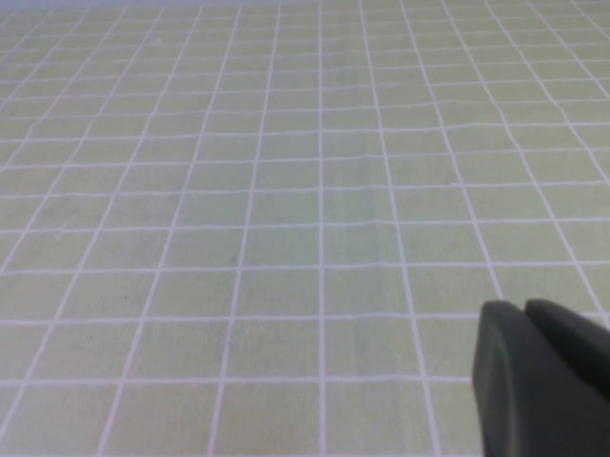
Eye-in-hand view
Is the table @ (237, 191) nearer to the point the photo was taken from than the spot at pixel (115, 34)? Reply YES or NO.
YES
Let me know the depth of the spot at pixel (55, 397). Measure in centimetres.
28.2
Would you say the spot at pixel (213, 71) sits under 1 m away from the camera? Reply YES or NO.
YES
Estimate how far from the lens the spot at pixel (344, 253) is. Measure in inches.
13.9
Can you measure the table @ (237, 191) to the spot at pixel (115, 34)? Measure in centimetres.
35.3
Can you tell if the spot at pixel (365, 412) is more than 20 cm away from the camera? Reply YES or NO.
YES
